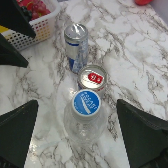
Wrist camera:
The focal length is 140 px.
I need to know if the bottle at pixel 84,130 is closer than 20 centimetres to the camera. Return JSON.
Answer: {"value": true}
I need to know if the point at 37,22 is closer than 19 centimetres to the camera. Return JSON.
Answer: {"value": false}
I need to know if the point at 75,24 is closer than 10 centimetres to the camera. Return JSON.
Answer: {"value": false}
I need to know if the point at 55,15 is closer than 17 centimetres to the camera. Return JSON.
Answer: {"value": false}
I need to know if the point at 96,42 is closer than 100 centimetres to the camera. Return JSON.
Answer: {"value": true}
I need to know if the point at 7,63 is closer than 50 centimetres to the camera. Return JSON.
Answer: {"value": true}
